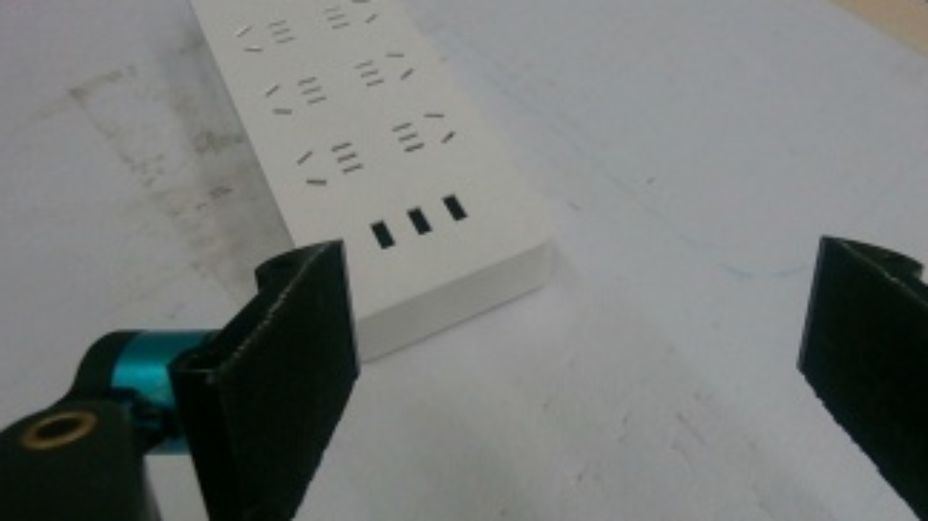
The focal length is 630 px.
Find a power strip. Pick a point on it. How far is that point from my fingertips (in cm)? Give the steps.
Where the fingertips would meet: pixel (578, 347), depth ~ 11.2 cm
Power strip: pixel (393, 176), depth ~ 23.3 cm
Forward = object depth - fingertip depth = 23.3 - 11.2 = 12.1 cm
Right of the fingertips ~ -5.9 cm
Down from the fingertips ~ -5.7 cm
Distance = sqrt(forward**2 + right**2 + down**2) = sqrt(12.1**2 + (-5.9)**2 + (-5.7)**2) = 14.6 cm
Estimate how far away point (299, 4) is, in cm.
28.2
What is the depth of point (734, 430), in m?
0.218
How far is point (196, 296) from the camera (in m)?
0.234
